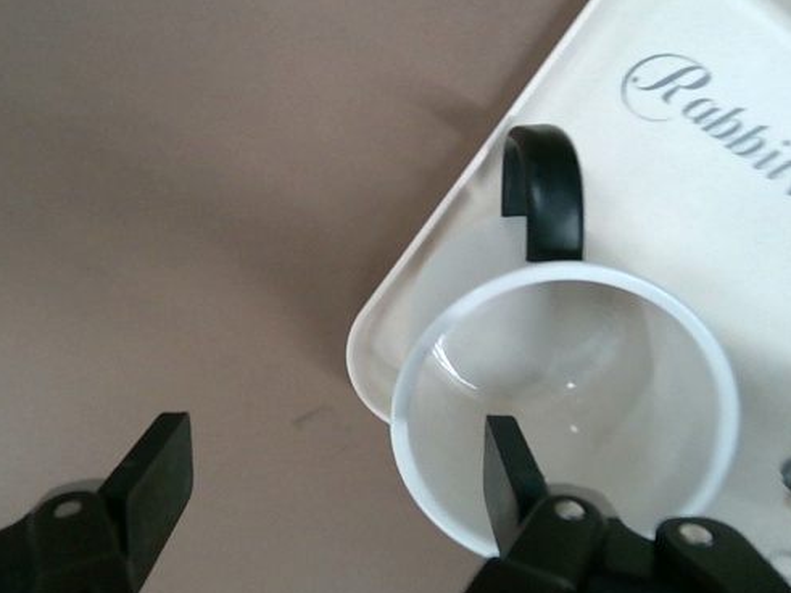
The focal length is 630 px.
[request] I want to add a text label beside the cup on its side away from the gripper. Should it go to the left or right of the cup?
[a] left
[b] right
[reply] b
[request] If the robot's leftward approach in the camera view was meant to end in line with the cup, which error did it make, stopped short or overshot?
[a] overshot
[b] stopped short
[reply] a
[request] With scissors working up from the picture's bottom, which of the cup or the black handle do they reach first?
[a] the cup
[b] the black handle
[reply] a
